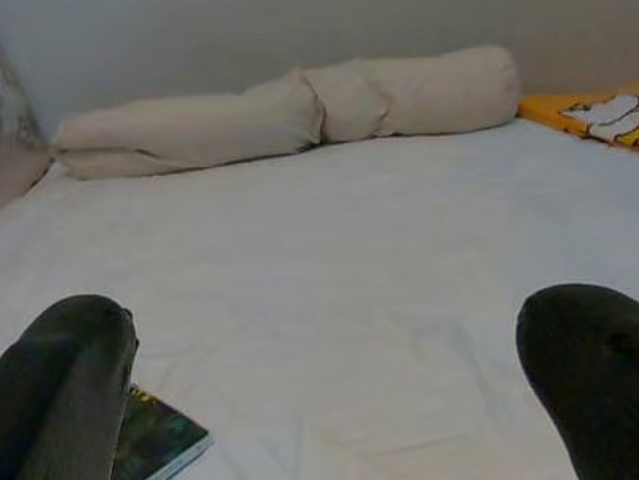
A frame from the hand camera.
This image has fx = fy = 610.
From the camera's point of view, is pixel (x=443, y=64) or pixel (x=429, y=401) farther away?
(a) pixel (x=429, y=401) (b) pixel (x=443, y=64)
(b) pixel (x=443, y=64)
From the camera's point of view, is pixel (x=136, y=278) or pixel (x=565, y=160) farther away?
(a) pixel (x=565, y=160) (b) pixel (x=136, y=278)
(a) pixel (x=565, y=160)
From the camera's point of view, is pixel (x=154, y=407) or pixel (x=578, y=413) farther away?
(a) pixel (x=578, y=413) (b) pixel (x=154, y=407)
(b) pixel (x=154, y=407)
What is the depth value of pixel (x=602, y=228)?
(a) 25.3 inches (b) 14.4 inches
(a) 25.3 inches
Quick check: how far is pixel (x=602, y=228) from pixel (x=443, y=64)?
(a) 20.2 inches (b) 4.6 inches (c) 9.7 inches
(a) 20.2 inches
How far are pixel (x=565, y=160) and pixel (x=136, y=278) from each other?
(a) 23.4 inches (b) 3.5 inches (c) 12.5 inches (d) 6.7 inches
(a) 23.4 inches
